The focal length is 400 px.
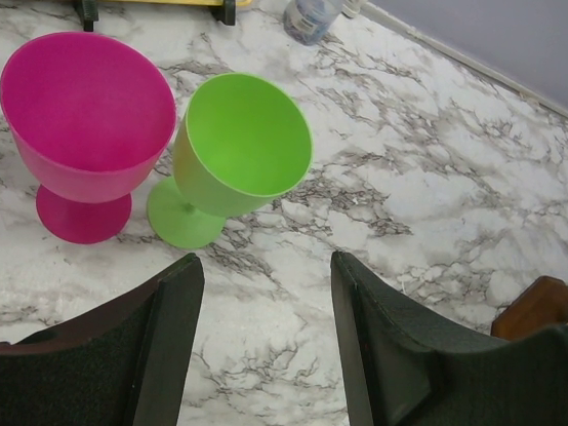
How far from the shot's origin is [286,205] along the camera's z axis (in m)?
0.436

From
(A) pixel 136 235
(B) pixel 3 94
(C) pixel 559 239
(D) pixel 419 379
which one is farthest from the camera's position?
(C) pixel 559 239

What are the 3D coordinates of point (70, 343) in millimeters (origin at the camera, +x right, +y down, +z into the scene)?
(-37, 22, 69)

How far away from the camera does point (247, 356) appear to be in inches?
14.57

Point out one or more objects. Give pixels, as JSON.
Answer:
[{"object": "green glass", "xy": [242, 149]}, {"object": "pink glass", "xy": [87, 122]}]

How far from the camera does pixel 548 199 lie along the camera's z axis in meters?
0.673

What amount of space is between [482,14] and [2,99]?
0.678m

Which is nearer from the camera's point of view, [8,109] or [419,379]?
[419,379]

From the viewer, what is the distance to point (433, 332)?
75 millimetres

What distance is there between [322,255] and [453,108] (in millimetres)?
361

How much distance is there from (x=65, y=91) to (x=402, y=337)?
0.251 metres

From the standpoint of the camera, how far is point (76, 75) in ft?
0.775

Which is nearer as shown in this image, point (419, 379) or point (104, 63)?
point (419, 379)

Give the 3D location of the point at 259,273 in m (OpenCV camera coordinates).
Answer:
(-0.024, 0.060, 0.399)

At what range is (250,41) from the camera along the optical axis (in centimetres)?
48.1

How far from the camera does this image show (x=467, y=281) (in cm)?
52.7

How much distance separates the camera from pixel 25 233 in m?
0.319

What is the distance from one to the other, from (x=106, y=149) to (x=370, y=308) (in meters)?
0.260
